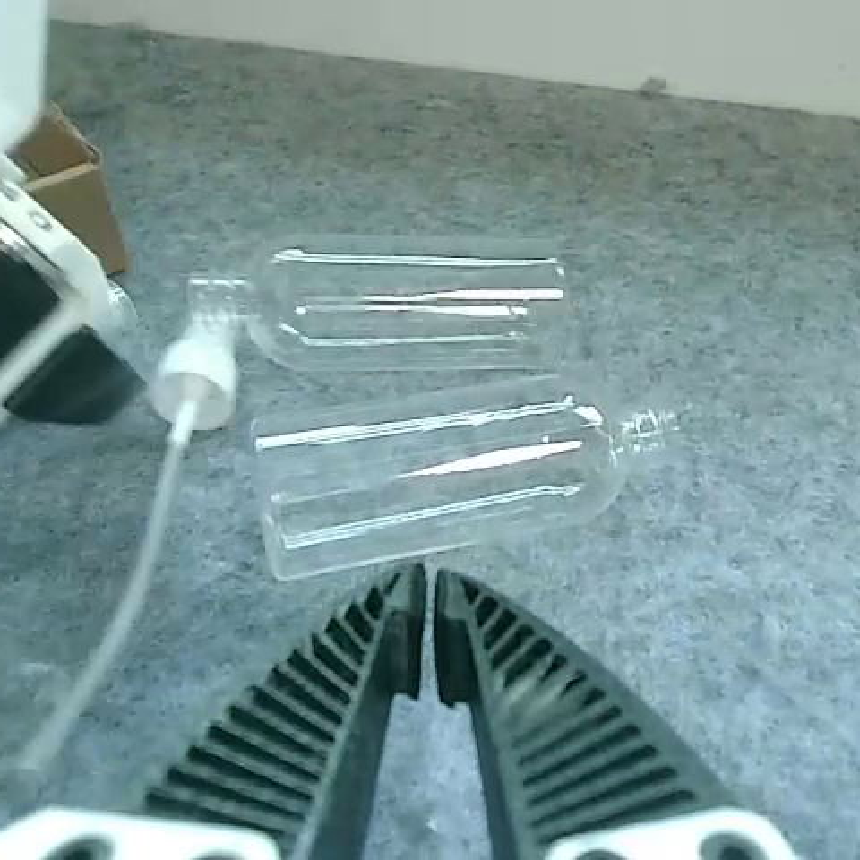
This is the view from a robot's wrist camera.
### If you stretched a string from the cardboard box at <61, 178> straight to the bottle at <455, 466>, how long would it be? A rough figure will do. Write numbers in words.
fifteen centimetres

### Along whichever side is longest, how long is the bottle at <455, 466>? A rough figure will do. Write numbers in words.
twelve centimetres

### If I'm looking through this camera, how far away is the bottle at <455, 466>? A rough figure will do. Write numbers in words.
twenty-four centimetres

